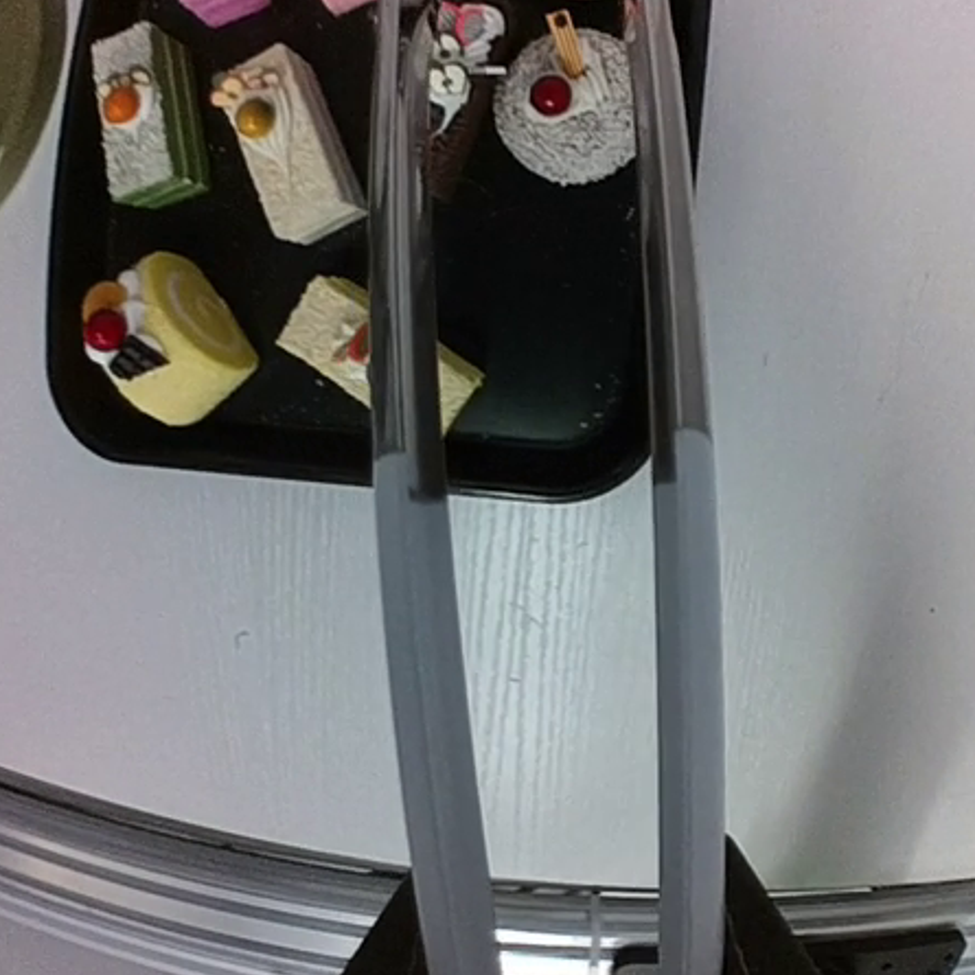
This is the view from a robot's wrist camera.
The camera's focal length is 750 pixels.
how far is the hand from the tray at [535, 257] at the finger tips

I estimate 21.7 cm.

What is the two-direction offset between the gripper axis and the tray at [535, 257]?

The gripper should go 1.5 cm to the left and 4.7 cm up.

